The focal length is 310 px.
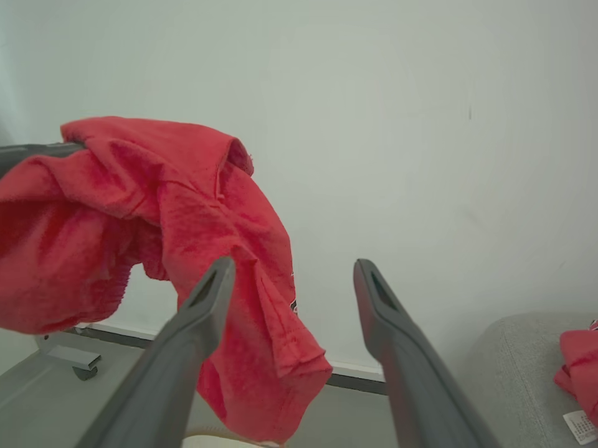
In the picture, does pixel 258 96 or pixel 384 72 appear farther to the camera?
pixel 258 96

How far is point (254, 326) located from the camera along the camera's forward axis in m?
0.153

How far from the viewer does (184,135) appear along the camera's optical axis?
7.12 inches

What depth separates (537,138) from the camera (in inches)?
17.79

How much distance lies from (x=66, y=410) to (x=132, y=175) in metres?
0.870

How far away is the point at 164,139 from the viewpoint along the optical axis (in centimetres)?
17.1

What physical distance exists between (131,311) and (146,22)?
71.5cm

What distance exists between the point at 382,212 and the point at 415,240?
79 millimetres

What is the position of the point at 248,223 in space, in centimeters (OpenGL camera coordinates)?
(-2.9, 0.0, -17.2)

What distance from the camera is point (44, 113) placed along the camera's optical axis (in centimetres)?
73.1

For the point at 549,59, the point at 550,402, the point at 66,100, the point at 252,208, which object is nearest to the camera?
the point at 252,208

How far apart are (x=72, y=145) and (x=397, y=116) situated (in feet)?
1.524

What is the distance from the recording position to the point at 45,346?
77.7 cm

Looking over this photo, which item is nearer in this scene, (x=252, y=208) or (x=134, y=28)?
(x=252, y=208)

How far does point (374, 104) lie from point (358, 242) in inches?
9.61

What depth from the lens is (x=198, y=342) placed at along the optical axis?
0.248 feet

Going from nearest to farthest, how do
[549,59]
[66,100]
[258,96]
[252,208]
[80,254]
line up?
[80,254]
[252,208]
[549,59]
[258,96]
[66,100]

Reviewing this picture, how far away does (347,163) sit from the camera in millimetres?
550

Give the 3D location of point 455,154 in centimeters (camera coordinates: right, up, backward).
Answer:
(25.0, 11.2, -49.2)

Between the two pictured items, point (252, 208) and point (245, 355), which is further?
point (252, 208)

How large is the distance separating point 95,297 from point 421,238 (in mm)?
512

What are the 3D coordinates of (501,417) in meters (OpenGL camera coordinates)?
(0.219, -0.209, -0.302)

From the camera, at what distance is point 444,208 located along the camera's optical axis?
0.521m
